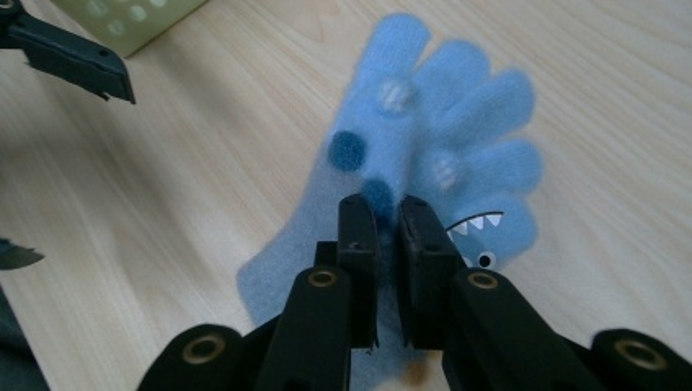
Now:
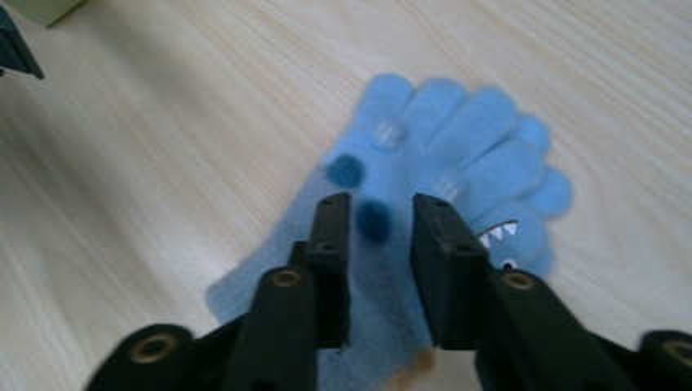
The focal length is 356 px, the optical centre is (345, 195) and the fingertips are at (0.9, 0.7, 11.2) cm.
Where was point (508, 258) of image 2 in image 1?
[486, 250]
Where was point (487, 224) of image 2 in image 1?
[470, 211]
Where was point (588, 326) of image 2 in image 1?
[551, 324]
